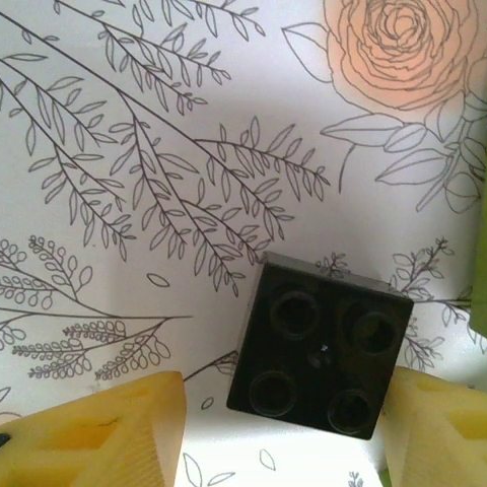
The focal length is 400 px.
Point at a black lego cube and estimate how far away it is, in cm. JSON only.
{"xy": [324, 337], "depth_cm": 8.2}
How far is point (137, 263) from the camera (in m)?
0.096
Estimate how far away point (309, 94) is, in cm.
9.3
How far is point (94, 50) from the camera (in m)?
0.090
